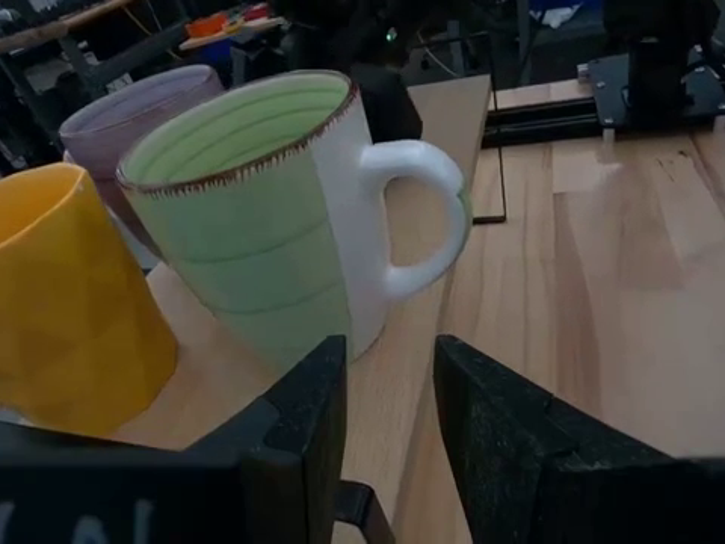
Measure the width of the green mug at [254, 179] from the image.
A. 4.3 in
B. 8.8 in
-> A
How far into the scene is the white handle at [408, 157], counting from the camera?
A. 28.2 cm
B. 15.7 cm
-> B
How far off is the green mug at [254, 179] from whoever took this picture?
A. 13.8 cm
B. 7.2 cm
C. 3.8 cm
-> A
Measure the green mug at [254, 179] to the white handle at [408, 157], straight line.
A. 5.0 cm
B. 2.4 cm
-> A
